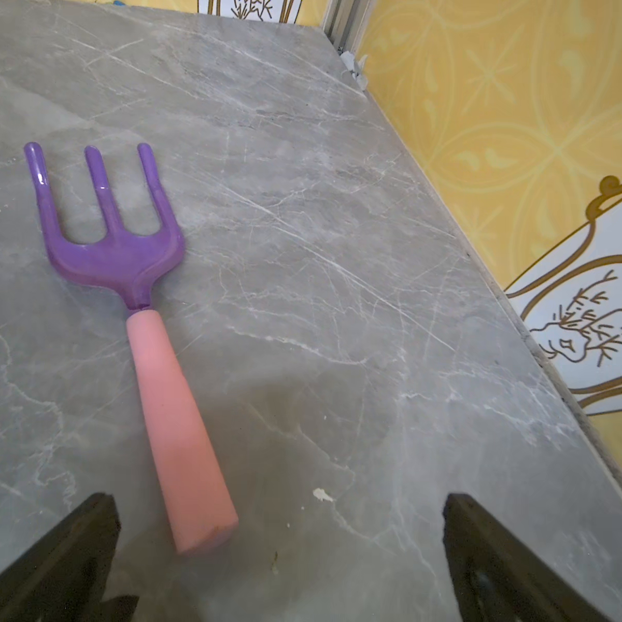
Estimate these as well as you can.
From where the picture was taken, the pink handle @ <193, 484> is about 0.144 meters away.
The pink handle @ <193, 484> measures 0.023 meters across.
